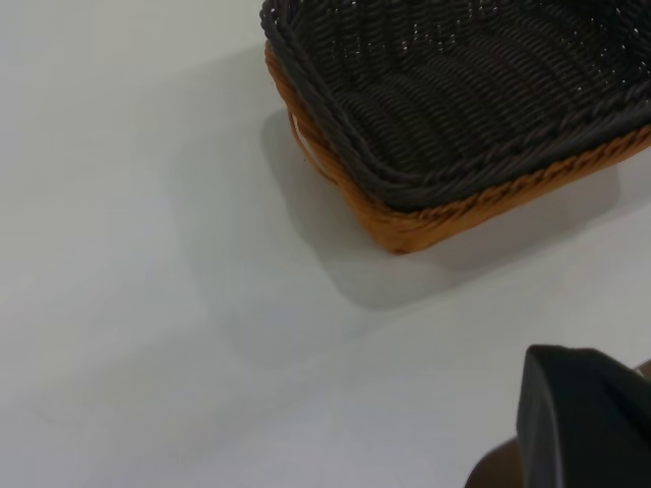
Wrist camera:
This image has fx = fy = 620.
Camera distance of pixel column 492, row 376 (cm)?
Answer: 41.0 cm
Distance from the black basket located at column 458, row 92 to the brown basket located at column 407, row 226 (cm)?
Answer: 16.5 cm
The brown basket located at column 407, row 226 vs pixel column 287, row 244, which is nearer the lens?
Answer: The brown basket located at column 407, row 226
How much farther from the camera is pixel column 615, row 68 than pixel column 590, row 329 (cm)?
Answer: 6.7 cm
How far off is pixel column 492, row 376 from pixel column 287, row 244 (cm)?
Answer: 16.9 cm
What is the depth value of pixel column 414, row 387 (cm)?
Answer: 40.3 cm
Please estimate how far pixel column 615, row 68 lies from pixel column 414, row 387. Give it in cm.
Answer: 30.6 cm
